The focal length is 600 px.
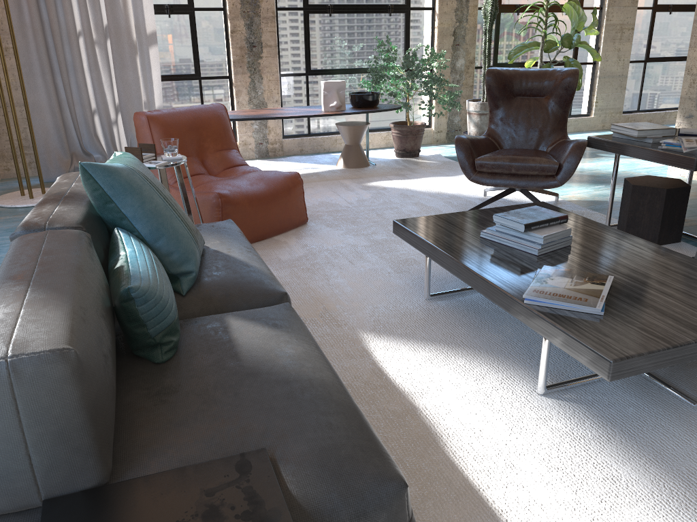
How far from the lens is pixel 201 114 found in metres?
3.99

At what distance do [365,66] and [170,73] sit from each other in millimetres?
2019

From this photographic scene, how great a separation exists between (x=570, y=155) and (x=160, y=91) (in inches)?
146

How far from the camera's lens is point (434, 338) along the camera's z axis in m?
2.47

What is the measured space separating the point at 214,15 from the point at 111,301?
4866mm

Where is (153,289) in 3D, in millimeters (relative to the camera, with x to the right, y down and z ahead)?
(-511, 74, 1583)

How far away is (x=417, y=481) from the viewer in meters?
1.70

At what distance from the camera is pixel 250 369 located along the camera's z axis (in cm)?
154

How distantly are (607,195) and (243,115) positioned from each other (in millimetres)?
3069

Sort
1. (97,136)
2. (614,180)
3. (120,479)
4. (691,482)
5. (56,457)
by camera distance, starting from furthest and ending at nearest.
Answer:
(97,136) → (614,180) → (691,482) → (120,479) → (56,457)

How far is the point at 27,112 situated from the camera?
4641 mm

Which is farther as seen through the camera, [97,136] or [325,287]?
[97,136]

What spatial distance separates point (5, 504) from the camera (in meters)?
1.10

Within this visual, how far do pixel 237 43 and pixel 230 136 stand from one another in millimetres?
2139

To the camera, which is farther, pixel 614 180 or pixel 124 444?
pixel 614 180

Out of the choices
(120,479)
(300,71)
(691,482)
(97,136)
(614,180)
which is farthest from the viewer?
(300,71)

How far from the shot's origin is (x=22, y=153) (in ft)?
15.1

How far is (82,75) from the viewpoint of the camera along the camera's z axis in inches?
206

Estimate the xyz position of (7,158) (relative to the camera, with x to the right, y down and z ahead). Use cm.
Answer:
(-311, -94, 549)

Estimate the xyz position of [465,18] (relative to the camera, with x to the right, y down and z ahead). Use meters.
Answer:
(1.27, -2.64, 6.55)

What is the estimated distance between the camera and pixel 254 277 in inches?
85.1

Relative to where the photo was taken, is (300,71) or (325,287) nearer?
(325,287)

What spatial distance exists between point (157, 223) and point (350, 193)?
2848mm
